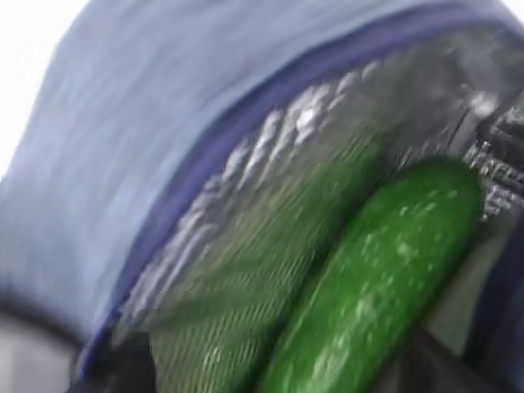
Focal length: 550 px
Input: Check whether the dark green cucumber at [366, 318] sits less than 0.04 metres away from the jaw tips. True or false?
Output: true
